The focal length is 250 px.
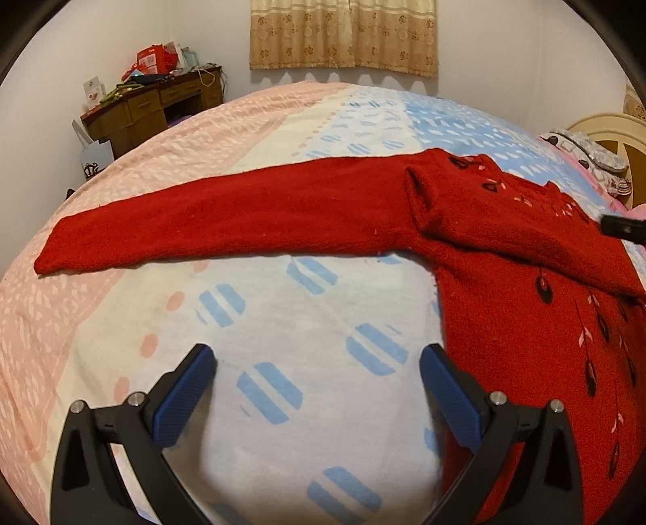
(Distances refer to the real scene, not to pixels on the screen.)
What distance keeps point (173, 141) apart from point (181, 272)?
284 millimetres

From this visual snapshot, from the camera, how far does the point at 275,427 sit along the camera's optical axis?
0.090 m

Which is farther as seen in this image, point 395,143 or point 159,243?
point 395,143

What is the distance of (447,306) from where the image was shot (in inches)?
4.71

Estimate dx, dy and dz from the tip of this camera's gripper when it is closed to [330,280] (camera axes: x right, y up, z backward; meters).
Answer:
(0.008, 0.032, -0.013)

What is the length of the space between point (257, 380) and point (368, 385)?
51 mm

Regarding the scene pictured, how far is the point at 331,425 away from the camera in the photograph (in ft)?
0.298

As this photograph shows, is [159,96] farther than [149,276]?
Yes

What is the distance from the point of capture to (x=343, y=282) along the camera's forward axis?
0.142 meters

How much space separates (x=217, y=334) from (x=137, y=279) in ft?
0.268

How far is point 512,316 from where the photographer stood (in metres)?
0.112

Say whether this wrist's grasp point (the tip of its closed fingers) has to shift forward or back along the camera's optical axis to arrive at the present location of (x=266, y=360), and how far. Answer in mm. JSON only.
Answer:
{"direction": "back", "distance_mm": 20}

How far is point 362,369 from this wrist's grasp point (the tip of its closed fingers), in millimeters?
33

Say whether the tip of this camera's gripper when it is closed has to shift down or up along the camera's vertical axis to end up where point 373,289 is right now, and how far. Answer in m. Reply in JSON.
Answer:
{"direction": "up", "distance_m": 0.026}

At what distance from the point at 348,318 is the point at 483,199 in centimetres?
17.3

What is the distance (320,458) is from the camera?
0.266 ft

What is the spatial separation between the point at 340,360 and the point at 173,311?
3.87 inches

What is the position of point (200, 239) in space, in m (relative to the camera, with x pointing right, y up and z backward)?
(-0.082, 0.026, -0.161)

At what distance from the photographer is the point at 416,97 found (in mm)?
733

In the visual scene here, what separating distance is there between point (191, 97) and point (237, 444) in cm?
227.7

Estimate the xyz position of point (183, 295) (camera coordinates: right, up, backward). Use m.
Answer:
(-0.080, -0.012, -0.134)

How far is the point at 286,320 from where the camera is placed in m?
0.126

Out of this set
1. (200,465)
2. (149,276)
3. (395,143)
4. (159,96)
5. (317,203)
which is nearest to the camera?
(200,465)

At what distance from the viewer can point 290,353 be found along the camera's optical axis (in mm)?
114

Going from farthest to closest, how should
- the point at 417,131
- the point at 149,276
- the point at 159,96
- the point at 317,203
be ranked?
the point at 159,96 → the point at 417,131 → the point at 317,203 → the point at 149,276

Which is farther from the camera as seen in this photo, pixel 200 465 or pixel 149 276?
pixel 149 276

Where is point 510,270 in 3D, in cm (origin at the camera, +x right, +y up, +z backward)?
(13.8, 0.3, -13.6)
